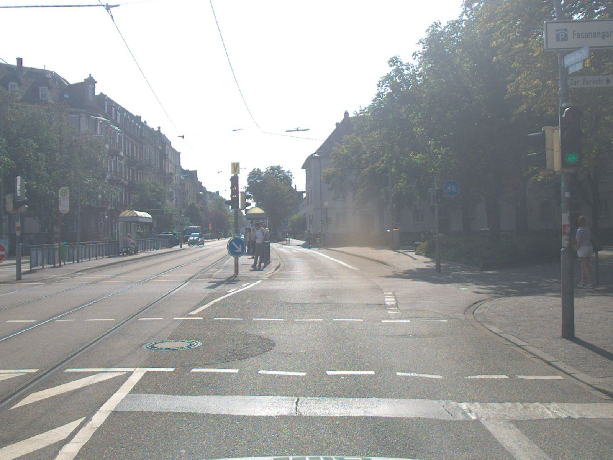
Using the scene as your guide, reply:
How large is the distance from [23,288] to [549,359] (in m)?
15.5

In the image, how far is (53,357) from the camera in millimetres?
7408

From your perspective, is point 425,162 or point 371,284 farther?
point 425,162

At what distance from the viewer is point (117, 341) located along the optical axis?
8.40m

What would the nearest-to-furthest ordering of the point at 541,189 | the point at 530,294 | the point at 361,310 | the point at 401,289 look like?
the point at 361,310, the point at 530,294, the point at 401,289, the point at 541,189

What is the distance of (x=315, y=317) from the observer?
10.9m

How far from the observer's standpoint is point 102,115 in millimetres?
75462

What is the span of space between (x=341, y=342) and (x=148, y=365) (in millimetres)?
2801

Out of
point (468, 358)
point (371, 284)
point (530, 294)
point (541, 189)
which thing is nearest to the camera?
point (468, 358)

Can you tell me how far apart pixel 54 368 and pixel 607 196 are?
56.2 m

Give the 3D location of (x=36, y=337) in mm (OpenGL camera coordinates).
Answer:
(-3951, -1503, -8955)

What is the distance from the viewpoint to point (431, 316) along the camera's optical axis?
1129 centimetres

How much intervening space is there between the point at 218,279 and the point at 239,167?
3.99 meters

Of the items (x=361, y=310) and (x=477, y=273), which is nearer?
(x=361, y=310)

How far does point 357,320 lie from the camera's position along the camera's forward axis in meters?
10.3

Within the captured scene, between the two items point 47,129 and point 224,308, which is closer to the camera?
point 224,308

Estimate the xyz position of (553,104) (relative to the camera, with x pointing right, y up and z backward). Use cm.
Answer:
(629, 305, -1597)

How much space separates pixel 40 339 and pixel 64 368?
216 cm

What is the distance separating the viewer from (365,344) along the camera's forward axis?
27.1 feet

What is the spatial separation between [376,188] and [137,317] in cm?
4762

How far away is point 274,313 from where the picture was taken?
11616 millimetres

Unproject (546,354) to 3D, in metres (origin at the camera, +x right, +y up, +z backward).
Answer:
(2.99, -1.48, -7.80)

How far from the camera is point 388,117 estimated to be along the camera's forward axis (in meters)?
29.3
